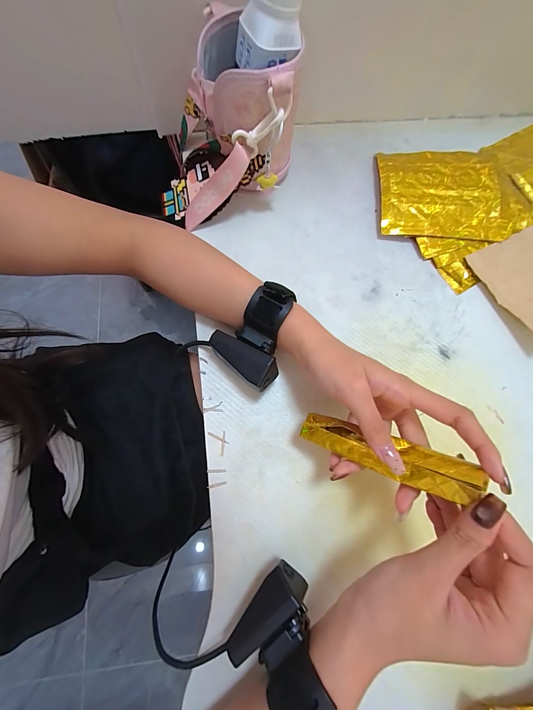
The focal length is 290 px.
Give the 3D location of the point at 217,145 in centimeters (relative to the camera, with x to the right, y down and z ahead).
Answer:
(-5.3, -22.6, 31.2)

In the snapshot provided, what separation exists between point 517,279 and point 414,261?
121 millimetres

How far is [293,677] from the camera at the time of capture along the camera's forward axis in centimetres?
18.6

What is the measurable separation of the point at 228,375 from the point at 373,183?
1.020 feet

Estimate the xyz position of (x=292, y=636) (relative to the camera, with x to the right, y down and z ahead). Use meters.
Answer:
(0.018, 0.200, 0.206)

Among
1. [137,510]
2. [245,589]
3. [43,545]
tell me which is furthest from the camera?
[137,510]

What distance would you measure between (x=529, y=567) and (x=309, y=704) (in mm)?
150

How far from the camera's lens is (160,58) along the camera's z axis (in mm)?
296

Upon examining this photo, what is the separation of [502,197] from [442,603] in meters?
0.42

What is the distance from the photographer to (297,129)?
396 millimetres

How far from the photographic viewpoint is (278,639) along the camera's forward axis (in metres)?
0.21

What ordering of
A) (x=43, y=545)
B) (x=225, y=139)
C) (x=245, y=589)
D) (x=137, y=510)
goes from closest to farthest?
1. (x=245, y=589)
2. (x=225, y=139)
3. (x=43, y=545)
4. (x=137, y=510)

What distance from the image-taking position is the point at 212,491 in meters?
0.27

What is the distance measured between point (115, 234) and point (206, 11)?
21.4 cm

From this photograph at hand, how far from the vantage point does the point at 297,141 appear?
0.39m

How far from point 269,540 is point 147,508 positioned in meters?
0.24

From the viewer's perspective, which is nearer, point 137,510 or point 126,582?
point 137,510

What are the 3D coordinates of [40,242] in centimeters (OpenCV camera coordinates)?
(-17.3, -8.6, 22.2)

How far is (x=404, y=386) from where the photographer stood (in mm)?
210

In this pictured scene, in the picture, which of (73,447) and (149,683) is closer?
(73,447)

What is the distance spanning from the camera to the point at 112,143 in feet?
1.78

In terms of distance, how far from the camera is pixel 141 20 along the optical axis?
10.27 inches

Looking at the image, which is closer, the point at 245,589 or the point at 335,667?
the point at 335,667
